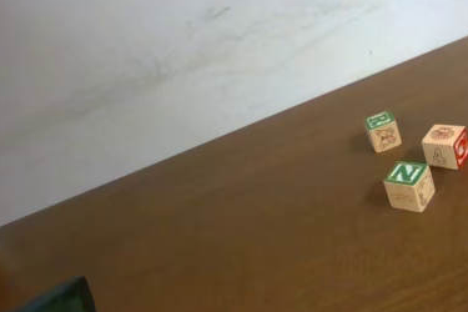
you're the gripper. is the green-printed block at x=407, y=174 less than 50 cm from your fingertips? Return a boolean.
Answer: True
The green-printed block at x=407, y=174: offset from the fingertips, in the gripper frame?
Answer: Right 9.5 cm, down 9.6 cm, forward 22.9 cm
